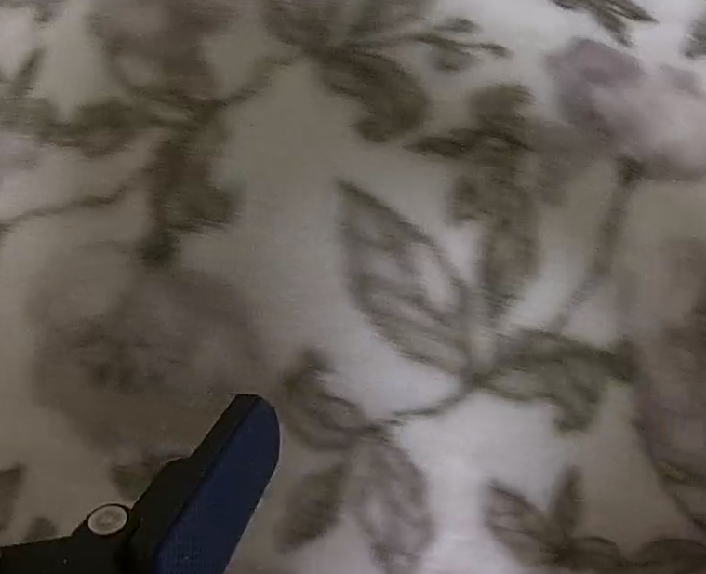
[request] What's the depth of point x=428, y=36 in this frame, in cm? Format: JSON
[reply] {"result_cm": 15.8}
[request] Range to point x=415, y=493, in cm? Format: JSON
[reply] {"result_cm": 14.3}
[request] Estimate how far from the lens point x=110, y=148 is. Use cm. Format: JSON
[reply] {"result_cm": 15.7}
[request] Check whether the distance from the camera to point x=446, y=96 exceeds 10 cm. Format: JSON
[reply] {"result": true}
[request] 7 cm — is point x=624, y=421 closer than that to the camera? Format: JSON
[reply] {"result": false}
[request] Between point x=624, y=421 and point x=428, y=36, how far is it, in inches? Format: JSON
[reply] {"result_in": 5.0}
